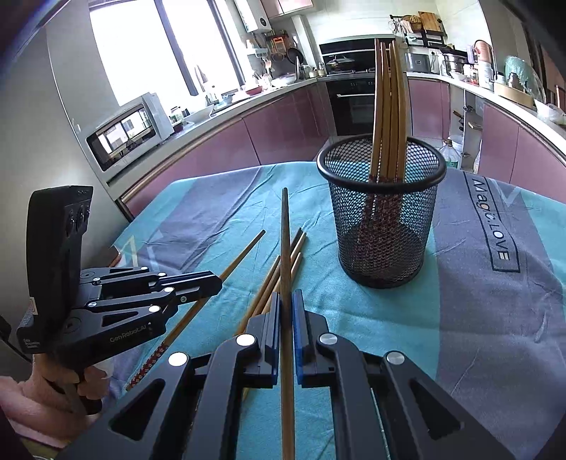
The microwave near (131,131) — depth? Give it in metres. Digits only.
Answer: 0.610
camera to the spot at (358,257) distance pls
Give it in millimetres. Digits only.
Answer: 155
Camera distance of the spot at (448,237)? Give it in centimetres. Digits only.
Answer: 17.0
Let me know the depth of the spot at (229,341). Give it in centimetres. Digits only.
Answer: 7.6
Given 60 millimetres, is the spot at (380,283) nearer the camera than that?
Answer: No
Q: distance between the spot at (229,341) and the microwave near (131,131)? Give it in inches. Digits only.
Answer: 36.6
